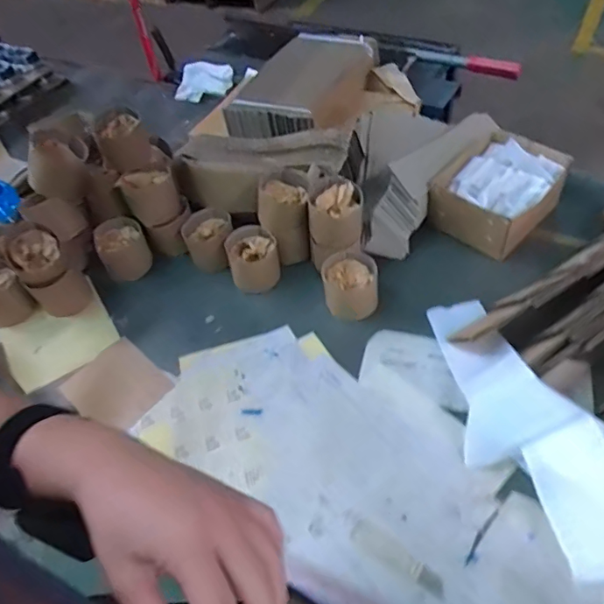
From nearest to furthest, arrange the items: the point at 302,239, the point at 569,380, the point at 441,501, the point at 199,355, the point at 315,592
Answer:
the point at 315,592 < the point at 441,501 < the point at 569,380 < the point at 199,355 < the point at 302,239

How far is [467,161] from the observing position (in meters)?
0.87

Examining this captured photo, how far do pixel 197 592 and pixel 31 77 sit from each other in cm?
163.6

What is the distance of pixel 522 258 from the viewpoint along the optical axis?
81.3cm

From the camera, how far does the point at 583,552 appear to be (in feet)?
1.71

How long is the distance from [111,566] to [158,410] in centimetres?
43.9

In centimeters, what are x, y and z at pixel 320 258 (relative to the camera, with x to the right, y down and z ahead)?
(2.9, -6.6, 78.2)

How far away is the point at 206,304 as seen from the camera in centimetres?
81.3

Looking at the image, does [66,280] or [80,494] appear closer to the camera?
[80,494]

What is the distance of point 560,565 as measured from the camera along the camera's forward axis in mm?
524

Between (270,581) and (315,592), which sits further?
(315,592)

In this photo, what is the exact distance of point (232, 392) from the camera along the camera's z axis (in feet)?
2.32

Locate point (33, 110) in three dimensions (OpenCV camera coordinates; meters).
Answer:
(-0.704, -0.502, 1.341)

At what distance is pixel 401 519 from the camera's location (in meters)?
0.58

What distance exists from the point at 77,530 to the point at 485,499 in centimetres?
43.6

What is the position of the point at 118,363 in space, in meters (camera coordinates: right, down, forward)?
(-0.273, 0.092, 0.761)

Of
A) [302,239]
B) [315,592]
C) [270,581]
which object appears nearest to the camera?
[270,581]

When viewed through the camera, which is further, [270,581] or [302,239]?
[302,239]

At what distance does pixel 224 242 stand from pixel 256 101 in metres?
0.35

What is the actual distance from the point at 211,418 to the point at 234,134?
0.59 m

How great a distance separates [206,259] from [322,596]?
529 millimetres

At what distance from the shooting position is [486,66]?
47.56 inches

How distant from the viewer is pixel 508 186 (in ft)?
2.66
